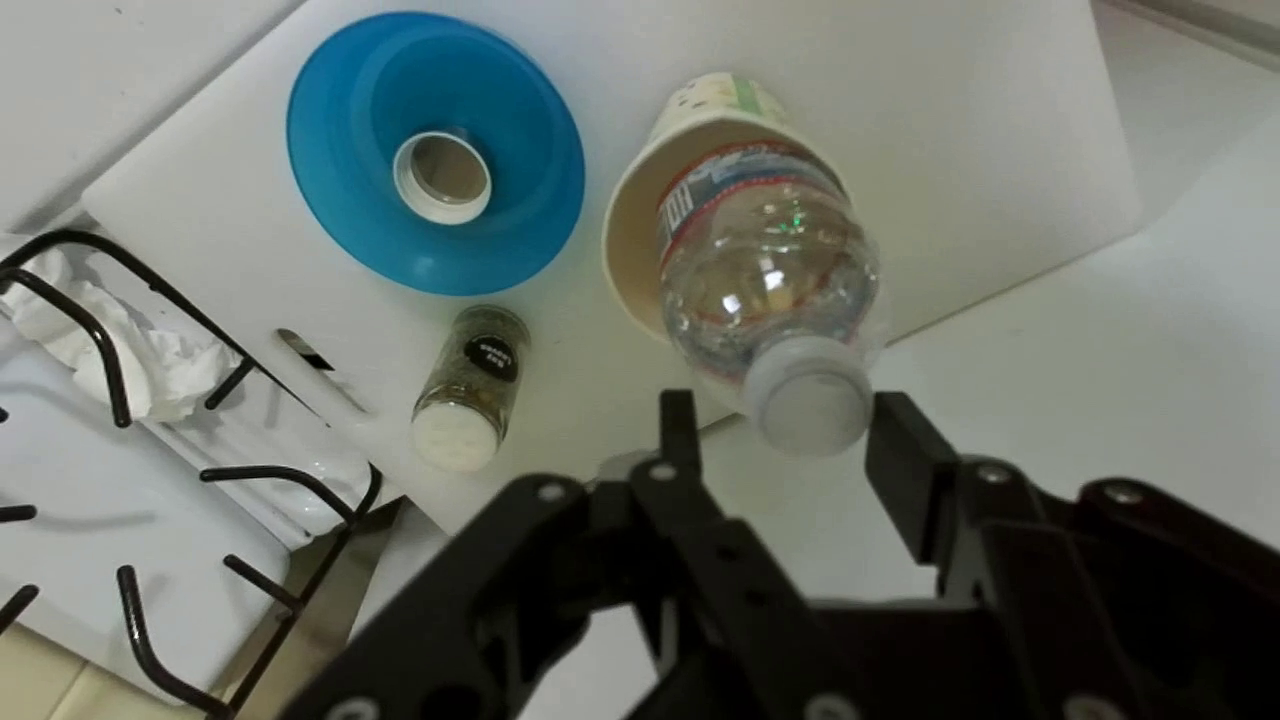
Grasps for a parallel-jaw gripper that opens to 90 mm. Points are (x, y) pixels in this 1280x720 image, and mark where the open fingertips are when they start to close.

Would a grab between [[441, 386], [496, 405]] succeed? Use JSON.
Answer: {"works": false, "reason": "too_narrow"}

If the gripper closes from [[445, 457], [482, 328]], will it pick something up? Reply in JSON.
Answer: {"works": true}

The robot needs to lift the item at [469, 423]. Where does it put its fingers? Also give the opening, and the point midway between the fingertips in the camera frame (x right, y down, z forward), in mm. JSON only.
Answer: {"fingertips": [[404, 376], [531, 417]], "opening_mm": 63, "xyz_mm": [-85, 17, 354]}

